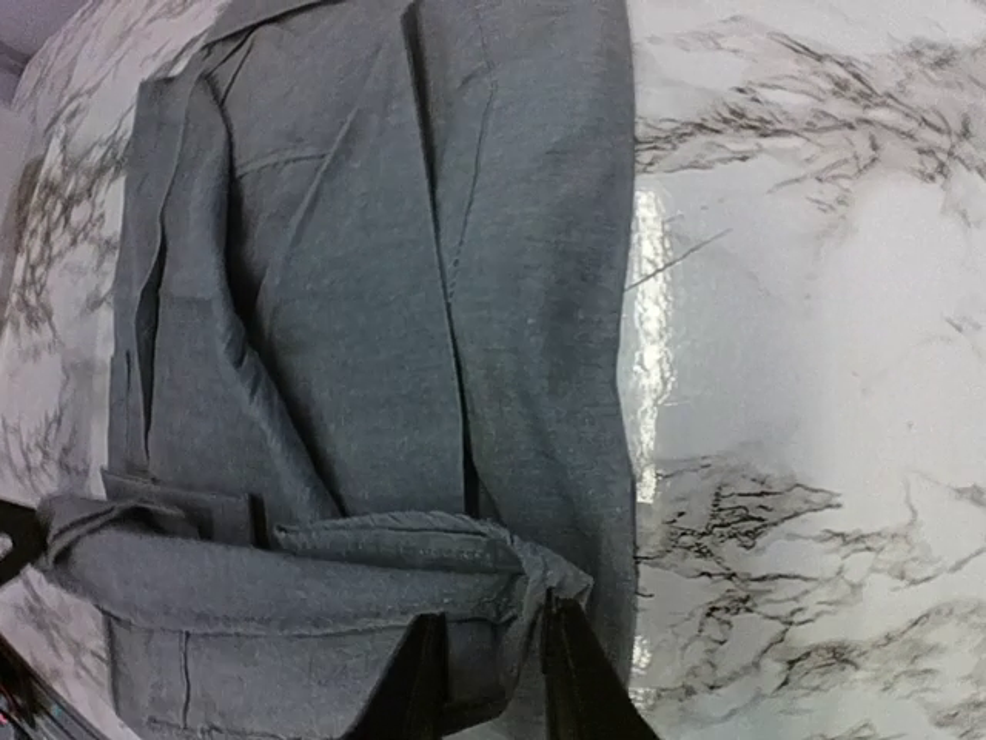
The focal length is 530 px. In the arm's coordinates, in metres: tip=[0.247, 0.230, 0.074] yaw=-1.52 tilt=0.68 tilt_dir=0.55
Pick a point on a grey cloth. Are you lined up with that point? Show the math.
Grey cloth: pixel (372, 269)
Where the gripper would land if lowered vertically: (540, 582)
Offset right in the image ~ -0.057 m
Offset up in the image ~ 0.094 m
Image right, in the arm's axes = (cos(yaw), sin(yaw)) = (cos(-1.52), sin(-1.52)) = (0.051, -0.999)
Image up, in the arm's axes = (-sin(yaw), cos(yaw)) = (0.999, 0.051)
Move = offset right * image right + offset up * image up = -0.057 * (0.051, -0.999) + 0.094 * (0.999, 0.051) = (0.091, 0.062) m
Target = tip + move = (0.247, 0.230) + (0.091, 0.062) = (0.338, 0.292) m
Length of the move = sqrt(0.091**2 + 0.062**2) = 0.110 m
Lined up (within 0.02 m)? 0.110 >= 0.02, so no
